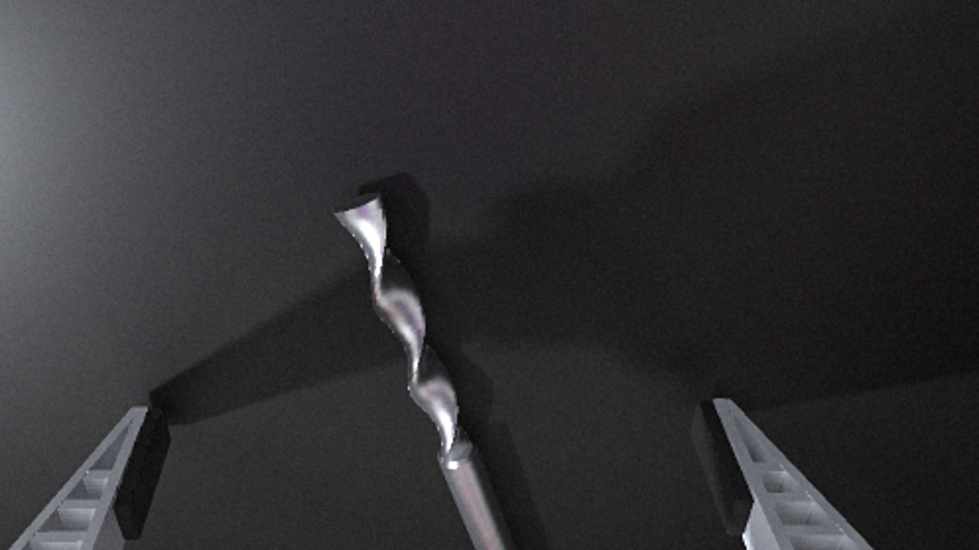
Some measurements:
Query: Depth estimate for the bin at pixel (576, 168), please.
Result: 11.3 cm from the camera.
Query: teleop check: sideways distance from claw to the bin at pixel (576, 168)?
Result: 1.9 cm to the right, more or less.
